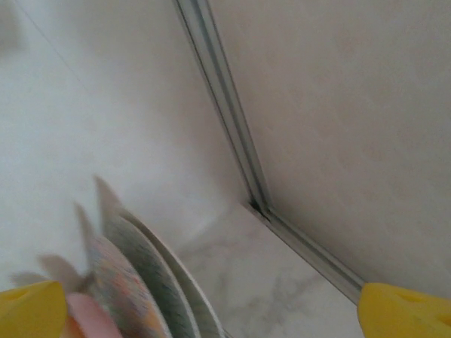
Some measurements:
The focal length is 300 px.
The TCP, moving up or down in the tool frame to center on the pale plate at <210, 327>, needs to go 9.0 in down.
The gap from the gripper tips to the outermost patterned plate at <130, 302> is around 14.7 in.
The pale plate at <210, 327> lies ahead of the gripper tips, along the gripper axis, by 7.0 in.
